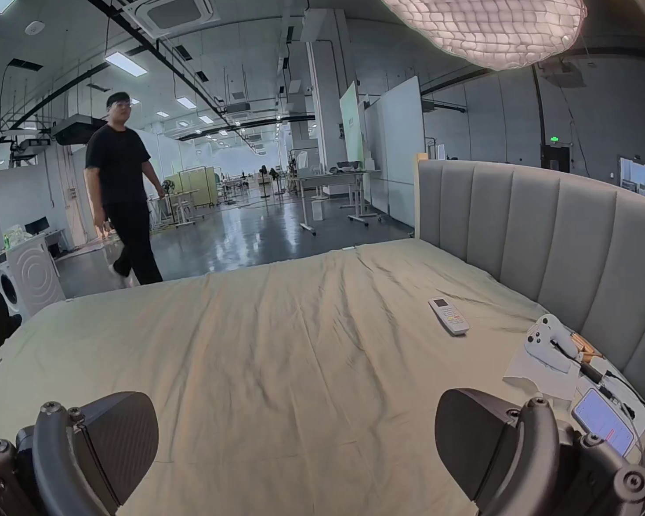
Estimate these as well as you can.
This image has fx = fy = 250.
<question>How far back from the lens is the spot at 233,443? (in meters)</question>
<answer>Roughly 0.286 m from the viewpoint.</answer>
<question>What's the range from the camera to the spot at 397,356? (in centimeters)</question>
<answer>Roughly 44.9 cm from the viewpoint.</answer>
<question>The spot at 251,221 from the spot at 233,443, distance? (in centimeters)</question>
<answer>About 431.1 cm.</answer>
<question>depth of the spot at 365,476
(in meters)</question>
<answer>Looks like 0.238 m.</answer>
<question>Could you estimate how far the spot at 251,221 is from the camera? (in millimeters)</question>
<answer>I'd estimate 4340 mm.</answer>
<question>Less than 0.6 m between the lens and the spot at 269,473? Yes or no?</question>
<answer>yes</answer>
